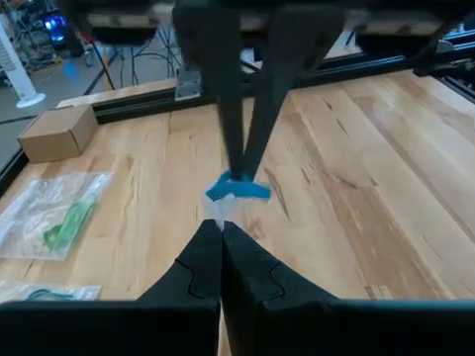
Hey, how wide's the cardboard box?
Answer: 14.1 centimeters
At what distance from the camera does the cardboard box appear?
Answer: 55.0 centimeters
